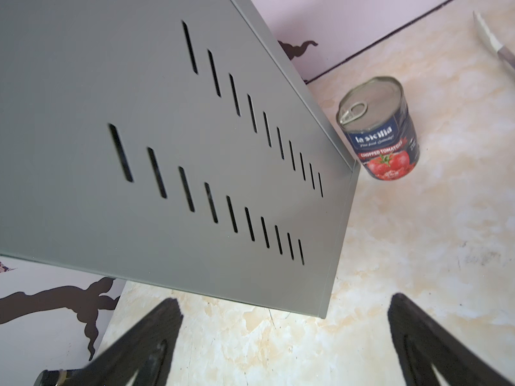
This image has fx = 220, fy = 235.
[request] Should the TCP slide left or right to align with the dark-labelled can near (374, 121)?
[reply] My answer: right.
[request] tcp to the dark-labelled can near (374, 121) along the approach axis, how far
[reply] 16.8 cm more.
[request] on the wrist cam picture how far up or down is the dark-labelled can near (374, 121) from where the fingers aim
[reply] Moving 3.9 cm up aligns it.
